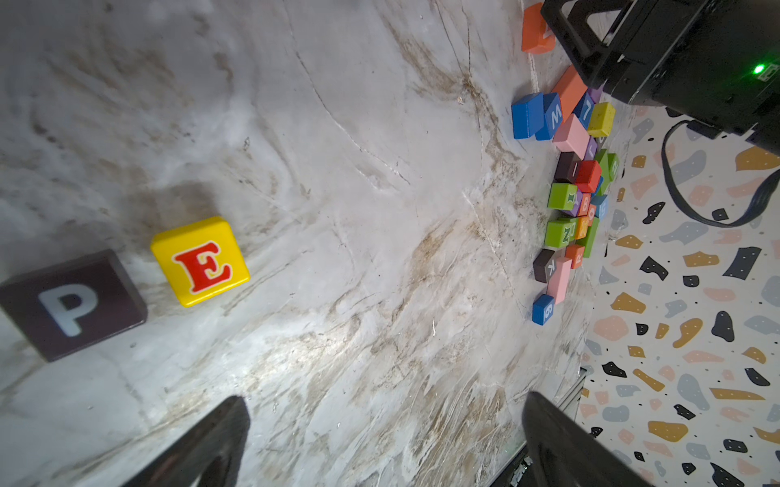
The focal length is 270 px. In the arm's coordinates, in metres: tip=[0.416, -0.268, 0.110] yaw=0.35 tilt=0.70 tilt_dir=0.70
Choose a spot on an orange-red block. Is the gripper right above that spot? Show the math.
Orange-red block: pixel (575, 254)
Going straight down, the gripper lands at: (292, 312)
Error right in the image ≈ 0.400 m
Error up in the image ≈ -0.028 m, after correcting for the viewing angle (in raw pixels, the point is above the landing spot)
Image right, in the arm's axes = (cos(yaw), sin(yaw)) = (cos(0.35), sin(0.35)) = (0.939, 0.343)
Image up, in the arm's axes = (-sin(yaw), cos(yaw)) = (-0.343, 0.939)
Move = error right * image right + error up * image up = 0.400 * (0.939, 0.343) + (-0.028) * (-0.343, 0.939) = (0.385, 0.111) m
Target = tip + move = (0.416, -0.268) + (0.385, 0.111) = (0.801, -0.157) m
Length of the move = sqrt(0.385^2 + 0.111^2) = 0.401 m
Lined up (within 0.02 m)? 0.401 >= 0.02, so no
